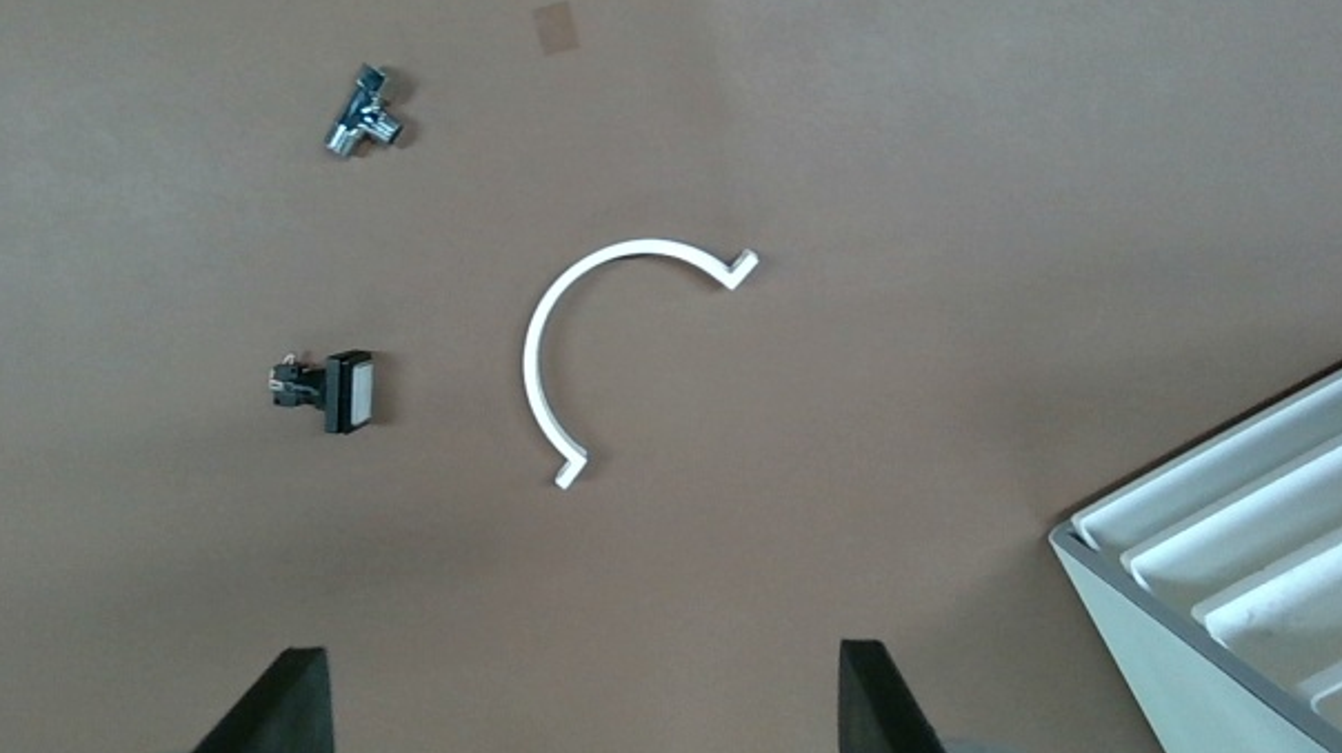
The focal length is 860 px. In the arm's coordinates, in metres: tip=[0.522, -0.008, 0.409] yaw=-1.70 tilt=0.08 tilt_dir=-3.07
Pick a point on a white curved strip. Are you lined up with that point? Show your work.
White curved strip: pixel (534, 347)
Where the gripper would land: (617, 329)
Error right in the image ≈ -0.053 m
Error up in the image ≈ -0.008 m
Image right, in the arm's axes = (cos(yaw), sin(yaw)) = (cos(-1.70), sin(-1.70)) = (-0.129, -0.992)
Image up, in the arm's axes = (-sin(yaw), cos(yaw)) = (0.992, -0.129)
Move = error right × image right + error up × image up = -0.053 × (-0.129, -0.992) + (-0.008) × (0.992, -0.129) = (-0.001, 0.054) m
New position = tip + move = (0.522, -0.008) + (-0.001, 0.054) = (0.521, 0.046) m
Length of the move = √((-0.001)² + 0.054²) = 0.054 m
Lined up (within 0.02 m)? 0.054 ≥ 0.02, so no
